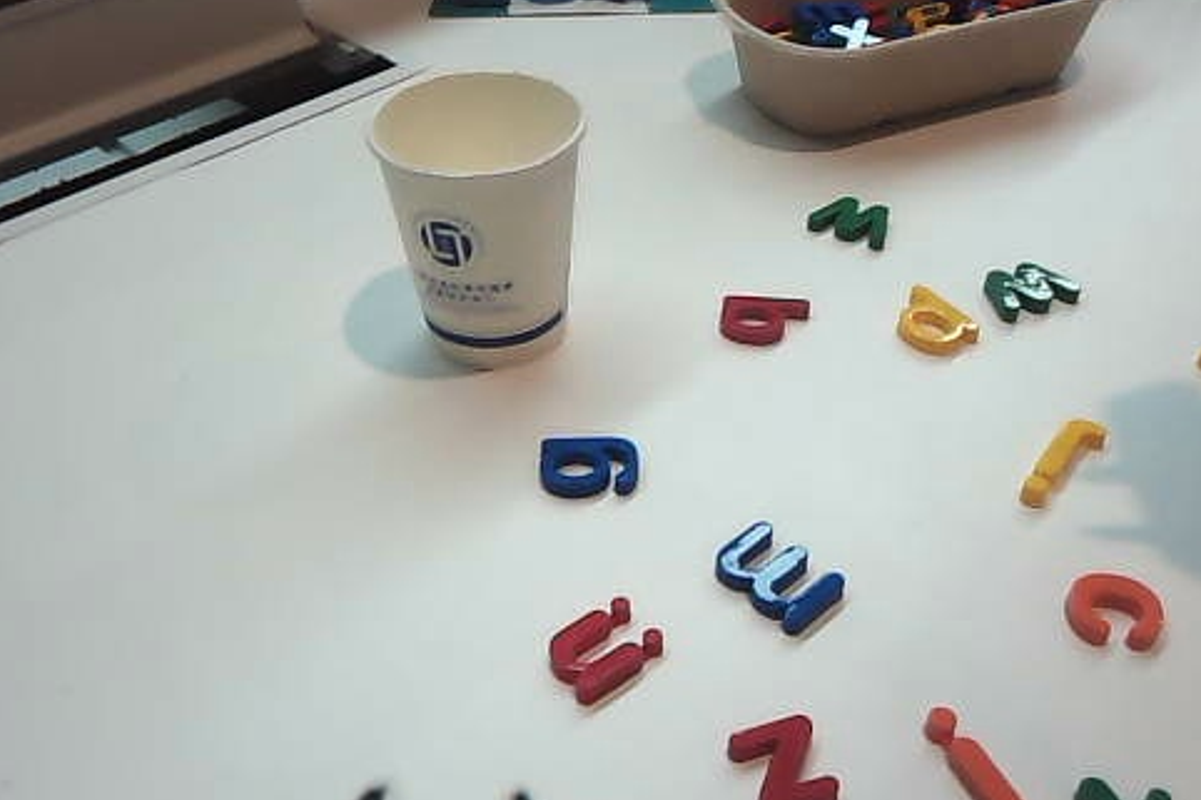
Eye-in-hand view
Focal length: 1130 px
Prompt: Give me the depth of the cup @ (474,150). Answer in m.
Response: approx. 0.411 metres

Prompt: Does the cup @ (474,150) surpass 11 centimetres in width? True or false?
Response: false

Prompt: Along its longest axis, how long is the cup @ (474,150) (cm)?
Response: approx. 10.3 centimetres

